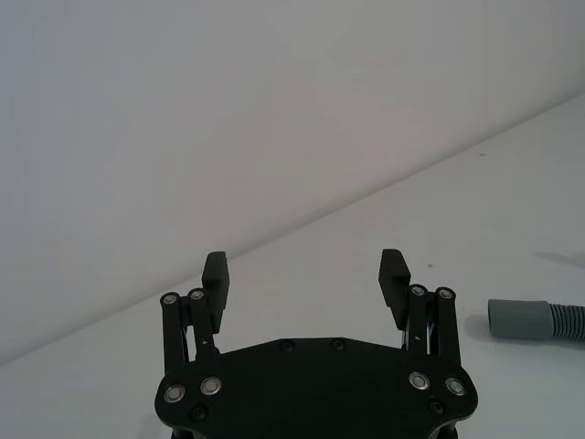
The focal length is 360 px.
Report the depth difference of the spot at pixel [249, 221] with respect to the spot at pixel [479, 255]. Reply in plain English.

The range offset of the spot at pixel [249, 221] beyond the spot at pixel [479, 255] is 9.4 centimetres.

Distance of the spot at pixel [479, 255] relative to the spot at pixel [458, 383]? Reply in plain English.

The straight-line distance between the spot at pixel [458, 383] and the spot at pixel [479, 255] is 27.9 centimetres.

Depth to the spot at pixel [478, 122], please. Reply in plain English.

Looking through the camera, the spot at pixel [478, 122] is about 59.8 centimetres away.

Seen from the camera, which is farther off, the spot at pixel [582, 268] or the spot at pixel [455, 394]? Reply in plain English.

Between the spot at pixel [582, 268] and the spot at pixel [455, 394], the greater distance from the camera belongs to the spot at pixel [582, 268].

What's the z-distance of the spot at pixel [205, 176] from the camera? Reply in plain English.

The spot at pixel [205, 176] appears at a camera distance of 38.6 centimetres.

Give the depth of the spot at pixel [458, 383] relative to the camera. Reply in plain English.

The camera is separated from the spot at pixel [458, 383] by 10.2 centimetres.

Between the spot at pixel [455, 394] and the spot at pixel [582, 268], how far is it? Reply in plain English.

The estimated distance from the spot at pixel [455, 394] to the spot at pixel [582, 268] is 30.7 centimetres.

